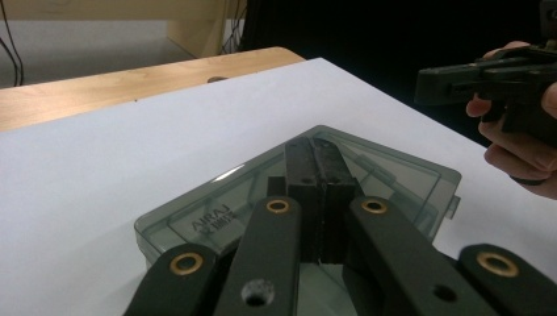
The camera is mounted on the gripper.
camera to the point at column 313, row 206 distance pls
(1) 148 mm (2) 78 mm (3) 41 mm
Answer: (2) 78 mm
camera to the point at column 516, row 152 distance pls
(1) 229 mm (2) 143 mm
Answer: (1) 229 mm
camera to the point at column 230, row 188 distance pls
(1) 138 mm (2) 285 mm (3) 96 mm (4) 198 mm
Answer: (4) 198 mm
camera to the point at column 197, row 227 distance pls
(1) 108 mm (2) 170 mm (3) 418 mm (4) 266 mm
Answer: (2) 170 mm
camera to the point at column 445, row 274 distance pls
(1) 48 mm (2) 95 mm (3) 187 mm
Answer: (1) 48 mm
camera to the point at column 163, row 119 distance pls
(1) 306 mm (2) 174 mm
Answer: (1) 306 mm
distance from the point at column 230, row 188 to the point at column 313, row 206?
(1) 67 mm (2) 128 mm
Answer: (2) 128 mm
